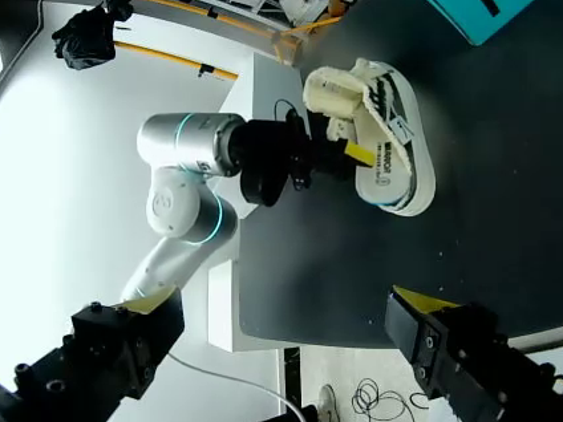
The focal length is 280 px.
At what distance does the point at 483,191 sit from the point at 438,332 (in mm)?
255

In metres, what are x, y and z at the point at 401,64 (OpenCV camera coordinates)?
(0.193, -0.234, 0.375)

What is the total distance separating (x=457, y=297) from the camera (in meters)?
0.259

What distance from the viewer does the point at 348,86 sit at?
0.338 meters

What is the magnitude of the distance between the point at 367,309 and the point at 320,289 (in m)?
0.117

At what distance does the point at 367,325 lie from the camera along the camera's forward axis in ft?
1.219

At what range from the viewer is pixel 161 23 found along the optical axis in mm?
1761

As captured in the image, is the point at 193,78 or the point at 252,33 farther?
the point at 252,33

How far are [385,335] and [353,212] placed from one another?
0.199m

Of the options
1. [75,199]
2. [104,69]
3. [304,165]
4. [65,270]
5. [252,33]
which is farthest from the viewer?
[252,33]

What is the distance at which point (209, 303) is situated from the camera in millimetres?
1551

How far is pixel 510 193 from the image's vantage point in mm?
219

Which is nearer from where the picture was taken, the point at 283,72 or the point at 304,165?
the point at 304,165

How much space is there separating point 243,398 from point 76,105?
2.230 m

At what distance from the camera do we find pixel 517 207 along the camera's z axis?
8.29 inches

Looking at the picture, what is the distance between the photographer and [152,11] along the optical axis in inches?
66.12

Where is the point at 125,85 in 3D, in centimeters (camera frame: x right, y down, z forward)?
(-112.5, -88.0, 162.9)

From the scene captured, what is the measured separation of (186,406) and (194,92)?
2134mm

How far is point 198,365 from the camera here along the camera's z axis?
1.440 metres

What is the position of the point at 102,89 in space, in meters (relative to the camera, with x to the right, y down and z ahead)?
(-1.271, -0.836, 1.544)

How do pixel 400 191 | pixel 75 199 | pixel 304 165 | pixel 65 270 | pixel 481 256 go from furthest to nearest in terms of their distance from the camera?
1. pixel 75 199
2. pixel 65 270
3. pixel 304 165
4. pixel 400 191
5. pixel 481 256

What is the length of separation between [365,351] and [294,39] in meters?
2.492
